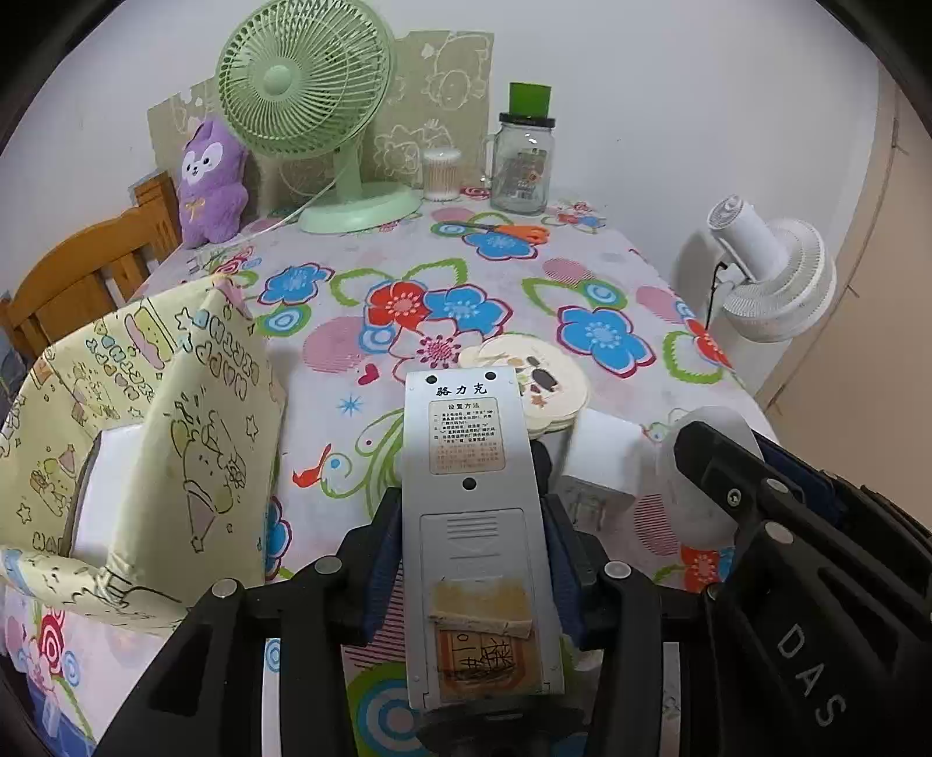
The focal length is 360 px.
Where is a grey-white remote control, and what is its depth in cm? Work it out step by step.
Position in the image: (475, 513)
Endpoints: (402, 543), (544, 534)
Span in the image = sqrt((544 - 402)^2 + (543 - 534)^2) = 142 px
Actual span: about 4.2 cm
Depth = focal length * actual span / span in the image = 360 * 4.2 / 142 = 10.6 cm
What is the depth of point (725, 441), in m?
0.090
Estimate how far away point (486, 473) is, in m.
0.114
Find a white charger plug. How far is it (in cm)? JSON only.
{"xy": [600, 460], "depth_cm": 16.5}
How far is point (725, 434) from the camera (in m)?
0.100
